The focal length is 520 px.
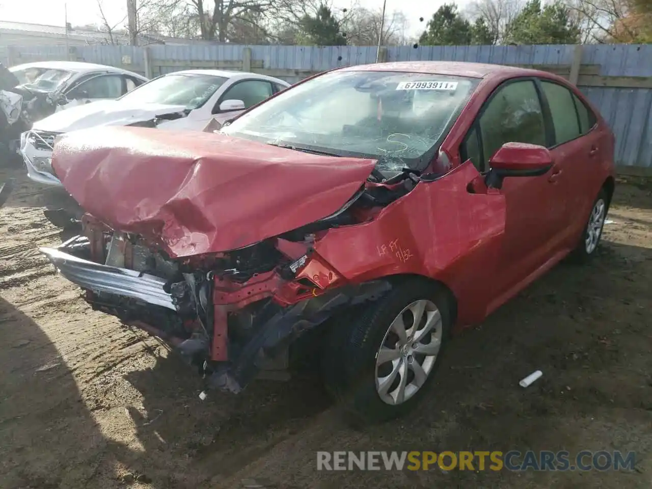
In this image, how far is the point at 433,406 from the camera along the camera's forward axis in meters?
2.86

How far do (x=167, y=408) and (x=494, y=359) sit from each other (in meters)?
2.03

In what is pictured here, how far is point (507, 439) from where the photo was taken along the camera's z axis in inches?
104

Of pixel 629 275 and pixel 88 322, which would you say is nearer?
pixel 88 322

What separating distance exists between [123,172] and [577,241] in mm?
3794

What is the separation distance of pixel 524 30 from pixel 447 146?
60.3 ft

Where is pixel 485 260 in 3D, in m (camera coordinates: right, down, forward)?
(0.89, 0.09, 2.92)

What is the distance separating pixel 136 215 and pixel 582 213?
3.62 m

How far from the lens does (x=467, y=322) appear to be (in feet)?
10.00

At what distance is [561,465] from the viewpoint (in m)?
2.50

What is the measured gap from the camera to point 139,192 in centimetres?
232

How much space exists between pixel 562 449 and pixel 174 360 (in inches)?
86.0

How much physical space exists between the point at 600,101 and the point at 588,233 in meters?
4.99

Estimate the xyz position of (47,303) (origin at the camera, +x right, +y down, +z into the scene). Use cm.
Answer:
(-204, 43, 382)

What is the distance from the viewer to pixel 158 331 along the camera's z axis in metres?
2.60

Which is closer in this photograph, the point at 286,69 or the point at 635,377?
the point at 635,377

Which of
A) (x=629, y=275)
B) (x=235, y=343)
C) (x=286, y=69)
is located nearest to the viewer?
(x=235, y=343)

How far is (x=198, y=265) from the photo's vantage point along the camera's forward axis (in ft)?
7.48

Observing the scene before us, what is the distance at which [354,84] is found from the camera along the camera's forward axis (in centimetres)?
360

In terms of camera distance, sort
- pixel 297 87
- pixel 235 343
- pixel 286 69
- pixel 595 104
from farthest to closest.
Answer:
pixel 286 69 → pixel 595 104 → pixel 297 87 → pixel 235 343

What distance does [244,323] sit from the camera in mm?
2352

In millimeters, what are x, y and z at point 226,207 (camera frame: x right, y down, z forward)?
(-409, -154, 2145)

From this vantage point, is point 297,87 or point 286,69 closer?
point 297,87
